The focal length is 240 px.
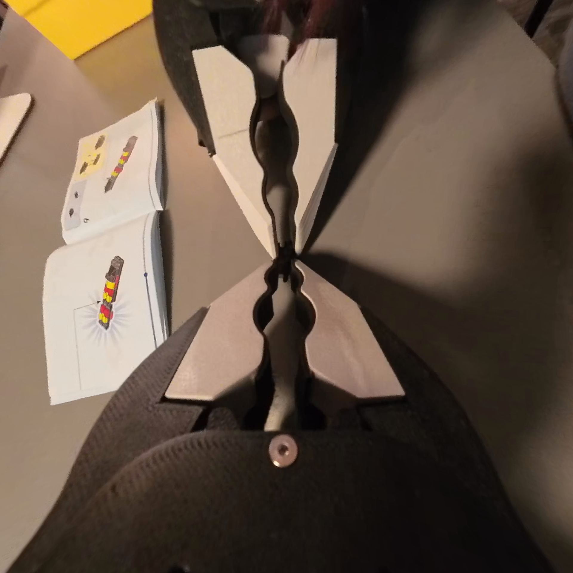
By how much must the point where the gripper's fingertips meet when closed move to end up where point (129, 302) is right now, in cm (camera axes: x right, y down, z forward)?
(-11.3, 2.6, 2.0)

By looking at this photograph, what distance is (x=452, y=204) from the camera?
0.141 m

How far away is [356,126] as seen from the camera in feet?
0.569

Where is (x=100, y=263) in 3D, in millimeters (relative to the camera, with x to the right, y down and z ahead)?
(-143, -17, 185)

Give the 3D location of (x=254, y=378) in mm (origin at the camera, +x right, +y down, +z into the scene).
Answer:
(-9, 26, 69)

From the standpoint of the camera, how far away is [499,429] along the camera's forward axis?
108 millimetres

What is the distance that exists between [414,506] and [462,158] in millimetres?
178

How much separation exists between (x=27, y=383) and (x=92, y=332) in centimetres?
7.4

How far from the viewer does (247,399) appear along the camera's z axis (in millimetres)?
69

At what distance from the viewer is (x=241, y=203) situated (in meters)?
0.133

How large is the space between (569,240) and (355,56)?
138mm

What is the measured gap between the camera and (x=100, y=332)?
6.87 inches

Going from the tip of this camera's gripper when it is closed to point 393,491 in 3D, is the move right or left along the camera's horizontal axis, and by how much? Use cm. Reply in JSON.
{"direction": "right", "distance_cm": 2.0}

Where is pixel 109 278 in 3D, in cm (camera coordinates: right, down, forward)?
(-13.2, -0.6, 18.0)

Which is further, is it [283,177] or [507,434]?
[283,177]

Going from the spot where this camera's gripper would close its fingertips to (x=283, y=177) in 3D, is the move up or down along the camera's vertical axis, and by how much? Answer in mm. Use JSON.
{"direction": "up", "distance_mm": 66}

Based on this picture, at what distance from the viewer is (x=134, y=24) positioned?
311 mm

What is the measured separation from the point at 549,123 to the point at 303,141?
14.5 centimetres

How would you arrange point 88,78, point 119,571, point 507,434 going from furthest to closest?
point 88,78
point 507,434
point 119,571

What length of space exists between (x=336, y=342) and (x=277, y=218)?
0.376ft

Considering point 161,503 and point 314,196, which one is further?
point 314,196

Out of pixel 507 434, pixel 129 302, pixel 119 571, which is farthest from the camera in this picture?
pixel 129 302

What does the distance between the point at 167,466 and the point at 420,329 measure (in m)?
0.124

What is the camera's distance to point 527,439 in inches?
4.11

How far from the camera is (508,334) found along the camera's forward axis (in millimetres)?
116

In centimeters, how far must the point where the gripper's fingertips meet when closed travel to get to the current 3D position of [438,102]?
14.9

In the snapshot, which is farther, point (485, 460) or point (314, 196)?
point (314, 196)
